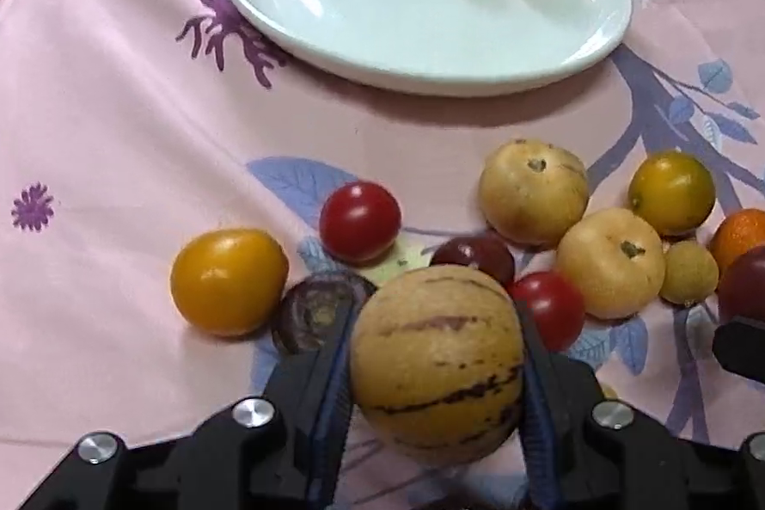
<question>Width across the striped melon, please. Answer in a sentence.</question>
<answer>I'd say 3.3 cm.</answer>
<question>The tabletop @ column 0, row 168 — depth? Tell me briefly.</question>
<answer>Approximately 20.3 cm.</answer>
<question>distance camera the striped melon
Tell me briefly.</question>
<answer>Close to 8.8 cm.</answer>
<question>What distance is the plate from the camera at? Answer in a sentence.</question>
<answer>The camera is 29.0 cm from the plate.</answer>
